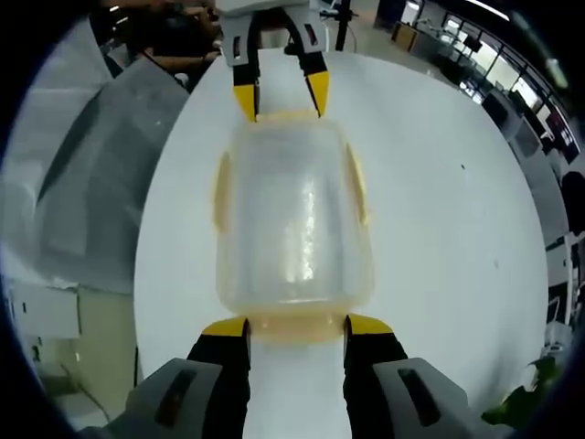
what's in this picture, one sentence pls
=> A wrist camera view of two yellow-tipped robot grippers at either end of a see-through plastic container above a white table.
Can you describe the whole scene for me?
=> Two grippers with yellow-tipped fingers are at opposite ends of a translucent plastic container over a white table. Grey sheeting is off to the left, and an office-like room with windows shows at the upper right. Some green leaves are visible in the lower right corner.
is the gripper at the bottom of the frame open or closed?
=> Open, fingers apart
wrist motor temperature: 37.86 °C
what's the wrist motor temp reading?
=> The wrist motor temperature reads 37.86 °C.
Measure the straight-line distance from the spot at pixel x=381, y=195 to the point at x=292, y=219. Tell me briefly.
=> About 12.9 cm, straight-line.
